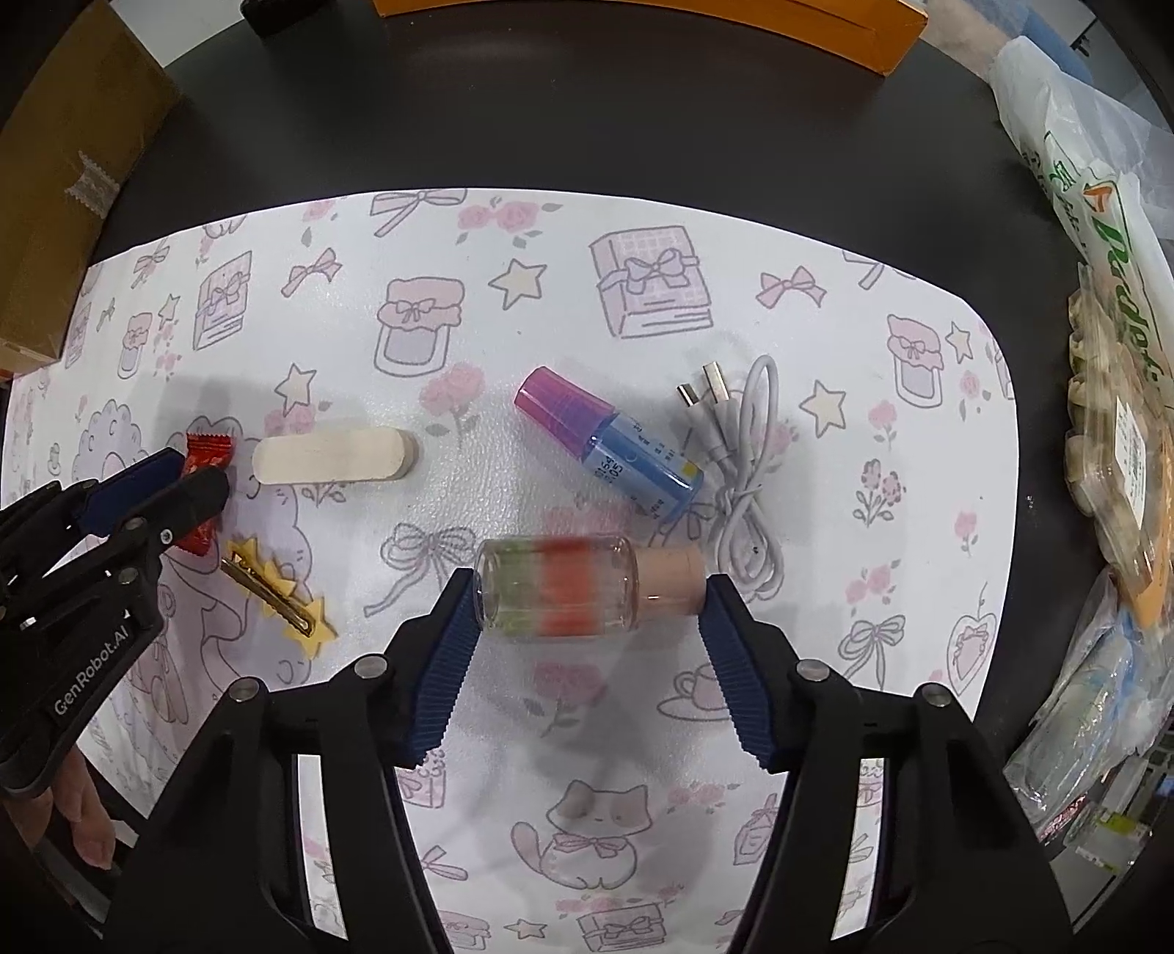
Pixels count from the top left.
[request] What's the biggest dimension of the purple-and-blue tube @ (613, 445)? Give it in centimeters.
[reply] about 5.6 cm
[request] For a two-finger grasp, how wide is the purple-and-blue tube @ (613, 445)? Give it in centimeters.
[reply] about 1.8 cm
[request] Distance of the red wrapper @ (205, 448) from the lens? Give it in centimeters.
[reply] about 12.8 cm
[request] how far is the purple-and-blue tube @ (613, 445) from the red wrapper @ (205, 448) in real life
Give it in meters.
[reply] about 0.154 m
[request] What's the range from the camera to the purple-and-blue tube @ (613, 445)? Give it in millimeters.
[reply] about 119 mm
